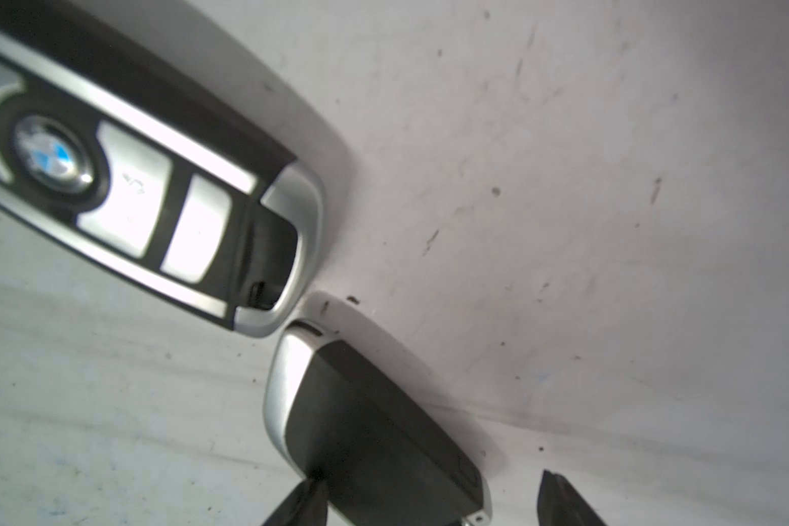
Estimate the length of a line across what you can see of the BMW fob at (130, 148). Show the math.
True span ≈ 3.7 cm
Opposite edges: (71, 248), (175, 72)
Span in pixels = √((175 - 71)² + (248 - 72)²) = 204 px
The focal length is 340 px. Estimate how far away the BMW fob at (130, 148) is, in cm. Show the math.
Distance = focal length · true span / span in pixels = 340 · 3.7 / 204 = 6.2 cm
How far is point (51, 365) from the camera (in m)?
0.09
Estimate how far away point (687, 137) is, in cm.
7.2
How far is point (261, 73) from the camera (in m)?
0.07
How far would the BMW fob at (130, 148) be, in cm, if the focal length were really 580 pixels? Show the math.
Distance = focal length · true span / span in pixels = 580 · 3.7 / 204 = 10.5 cm
